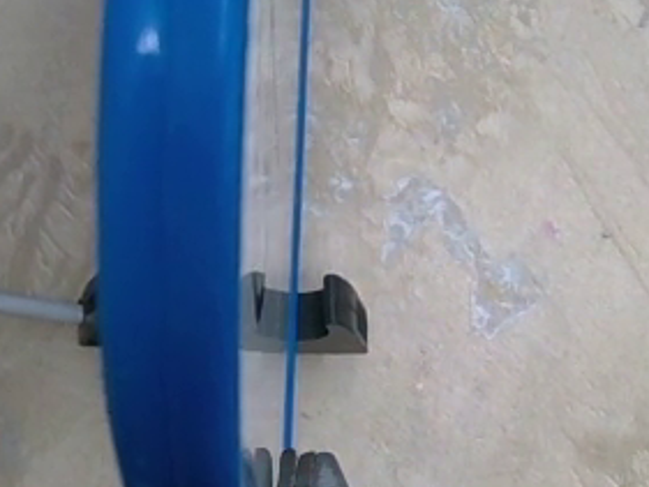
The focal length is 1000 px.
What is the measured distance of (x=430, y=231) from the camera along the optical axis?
11.93 inches

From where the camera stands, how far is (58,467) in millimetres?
236

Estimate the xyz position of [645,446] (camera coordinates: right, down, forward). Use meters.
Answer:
(0.102, 0.065, 0.310)

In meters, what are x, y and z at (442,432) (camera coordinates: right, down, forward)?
(0.034, 0.055, 0.282)

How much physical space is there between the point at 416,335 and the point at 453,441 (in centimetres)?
3.2

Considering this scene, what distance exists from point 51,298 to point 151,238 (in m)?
0.19

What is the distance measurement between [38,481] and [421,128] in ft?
0.52

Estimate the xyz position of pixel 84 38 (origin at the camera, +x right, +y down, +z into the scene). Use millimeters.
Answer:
(-66, -56, 276)

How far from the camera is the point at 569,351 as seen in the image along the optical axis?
31.0 centimetres

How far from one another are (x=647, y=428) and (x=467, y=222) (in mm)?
88

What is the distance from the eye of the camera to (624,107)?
35.5cm

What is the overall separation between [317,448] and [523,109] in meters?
0.14

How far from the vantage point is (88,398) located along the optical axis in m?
0.24

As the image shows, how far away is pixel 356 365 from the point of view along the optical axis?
27.8cm

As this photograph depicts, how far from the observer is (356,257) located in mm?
289

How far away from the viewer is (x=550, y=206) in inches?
12.81

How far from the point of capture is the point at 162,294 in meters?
0.07
